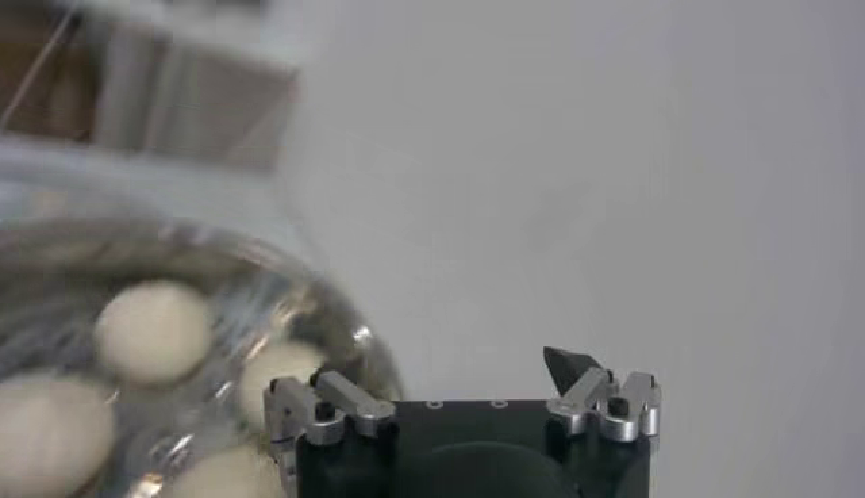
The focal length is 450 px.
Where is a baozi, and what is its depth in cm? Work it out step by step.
Position in the image: (153, 328)
Edge pixels: (154, 280), (154, 383)
Size in pixels = 383 - 280 = 103 px
Physical size ≈ 7.7 cm
Depth = focal length · physical size / size in pixels = 450 · 7.7 / 103 = 33.6 cm
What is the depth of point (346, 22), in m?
0.738
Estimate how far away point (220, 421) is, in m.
0.328
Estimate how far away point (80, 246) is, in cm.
31.3
